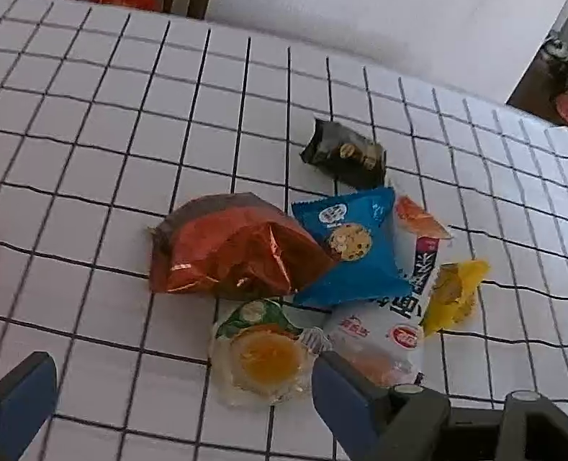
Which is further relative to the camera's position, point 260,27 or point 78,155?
point 260,27

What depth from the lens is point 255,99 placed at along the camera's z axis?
1.412 feet

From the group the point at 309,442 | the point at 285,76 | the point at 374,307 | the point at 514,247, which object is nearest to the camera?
the point at 309,442

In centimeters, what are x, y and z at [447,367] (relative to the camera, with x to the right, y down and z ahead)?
(10.8, 8.7, 33.2)

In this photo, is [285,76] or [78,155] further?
[285,76]

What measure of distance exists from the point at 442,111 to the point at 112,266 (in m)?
0.352

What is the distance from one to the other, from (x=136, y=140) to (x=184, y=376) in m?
0.176

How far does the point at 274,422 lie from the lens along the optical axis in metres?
0.278

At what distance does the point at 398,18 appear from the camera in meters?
1.140

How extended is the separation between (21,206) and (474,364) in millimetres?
313

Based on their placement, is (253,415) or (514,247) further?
(514,247)

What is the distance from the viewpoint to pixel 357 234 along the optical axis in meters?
0.314

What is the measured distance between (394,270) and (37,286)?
0.676ft

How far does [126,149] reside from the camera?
0.360m

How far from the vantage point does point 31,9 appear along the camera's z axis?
43.1 centimetres

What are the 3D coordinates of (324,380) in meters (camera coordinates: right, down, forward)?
(0.011, 0.039, 0.137)

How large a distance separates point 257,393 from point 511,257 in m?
0.252

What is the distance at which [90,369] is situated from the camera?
0.264 metres

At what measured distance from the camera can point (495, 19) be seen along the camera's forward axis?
3.737 ft

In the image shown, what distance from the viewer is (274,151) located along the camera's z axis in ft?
1.315

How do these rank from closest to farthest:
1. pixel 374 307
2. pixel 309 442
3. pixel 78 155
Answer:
pixel 309 442, pixel 374 307, pixel 78 155

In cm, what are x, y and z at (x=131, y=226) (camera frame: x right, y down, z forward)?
(-9.5, -0.3, 32.6)

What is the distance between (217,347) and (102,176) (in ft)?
0.472
